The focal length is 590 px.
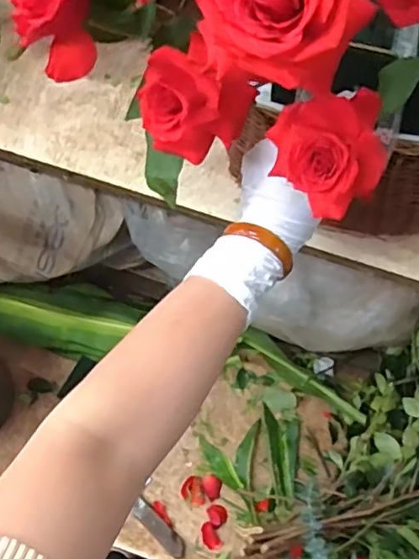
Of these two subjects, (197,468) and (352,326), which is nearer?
(352,326)

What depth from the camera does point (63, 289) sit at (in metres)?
1.071

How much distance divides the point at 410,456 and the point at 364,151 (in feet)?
1.954

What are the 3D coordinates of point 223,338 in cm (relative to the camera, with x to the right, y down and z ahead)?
(1.0, 4.2, 41.6)

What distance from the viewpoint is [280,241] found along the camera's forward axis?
462 mm

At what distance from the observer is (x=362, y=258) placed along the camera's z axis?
0.646 m

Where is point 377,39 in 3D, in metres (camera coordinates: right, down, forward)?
(0.136, -0.192, 0.491)

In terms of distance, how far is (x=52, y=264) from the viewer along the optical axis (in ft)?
3.053

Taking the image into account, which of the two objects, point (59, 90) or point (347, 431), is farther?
point (347, 431)

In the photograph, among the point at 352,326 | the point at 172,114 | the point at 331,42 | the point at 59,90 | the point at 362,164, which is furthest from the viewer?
the point at 352,326

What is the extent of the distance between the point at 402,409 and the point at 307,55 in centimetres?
71.1

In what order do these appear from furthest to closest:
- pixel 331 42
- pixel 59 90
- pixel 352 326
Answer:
pixel 352 326 > pixel 59 90 > pixel 331 42

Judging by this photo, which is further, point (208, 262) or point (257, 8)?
point (208, 262)

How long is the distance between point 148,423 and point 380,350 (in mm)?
686

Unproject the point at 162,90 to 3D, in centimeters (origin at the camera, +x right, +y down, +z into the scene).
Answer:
(-3.0, -12.4, 40.9)

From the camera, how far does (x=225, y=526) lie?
90.6 cm

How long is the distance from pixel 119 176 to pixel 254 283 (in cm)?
32.2

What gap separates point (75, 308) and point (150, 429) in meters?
0.789

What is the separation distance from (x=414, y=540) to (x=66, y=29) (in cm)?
76.1

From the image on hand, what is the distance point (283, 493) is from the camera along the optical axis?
0.915m

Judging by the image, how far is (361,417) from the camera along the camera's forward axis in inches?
37.39

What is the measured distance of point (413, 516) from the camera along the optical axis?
0.817m

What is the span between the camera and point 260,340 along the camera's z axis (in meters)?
1.007
